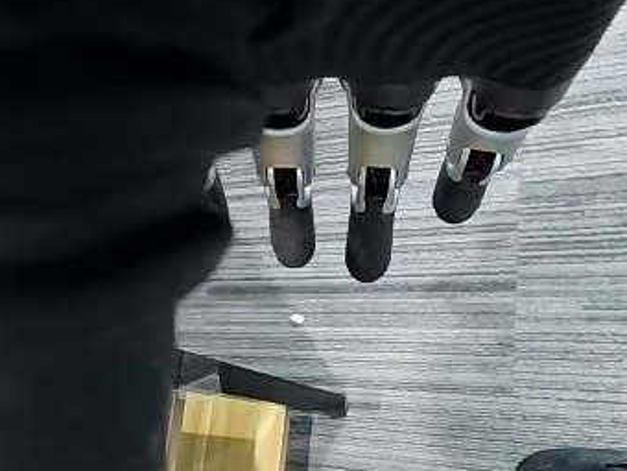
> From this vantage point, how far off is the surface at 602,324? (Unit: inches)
about 20.5 inches
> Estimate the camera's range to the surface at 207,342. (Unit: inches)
about 27.2 inches
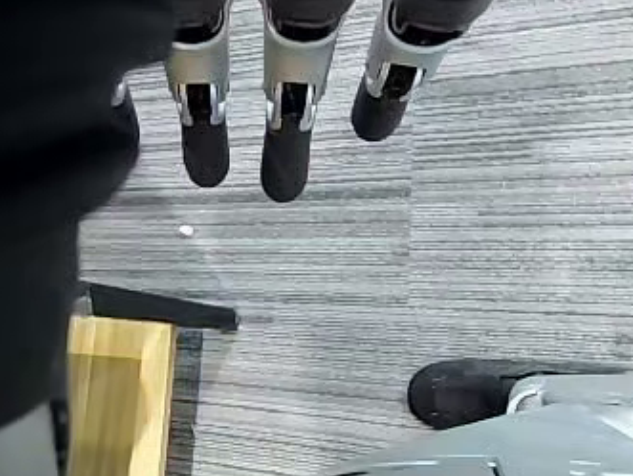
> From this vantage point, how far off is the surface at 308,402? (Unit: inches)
about 22.7 inches
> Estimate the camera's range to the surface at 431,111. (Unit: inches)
about 23.3 inches
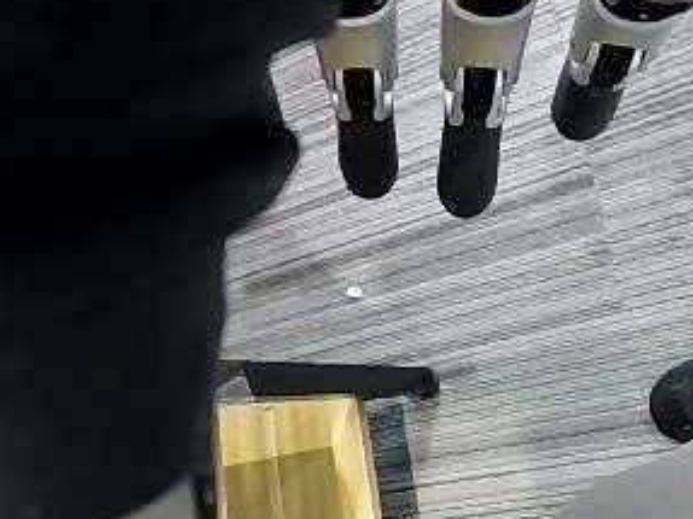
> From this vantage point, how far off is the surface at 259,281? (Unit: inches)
about 30.6 inches
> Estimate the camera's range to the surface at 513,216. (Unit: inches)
about 24.7 inches
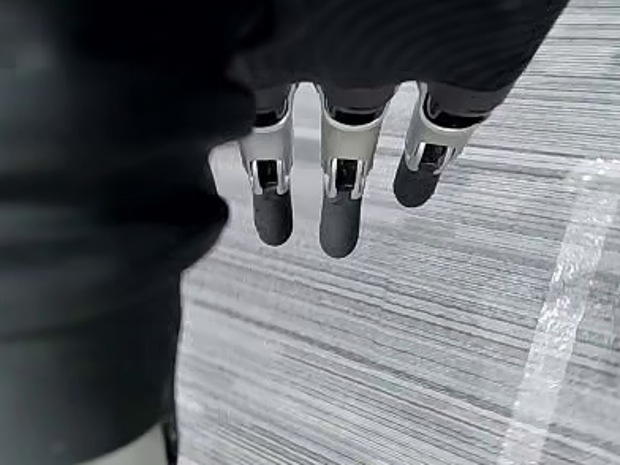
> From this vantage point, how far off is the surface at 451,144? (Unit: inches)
about 5.6 inches
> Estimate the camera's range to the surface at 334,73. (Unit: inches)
about 3.4 inches
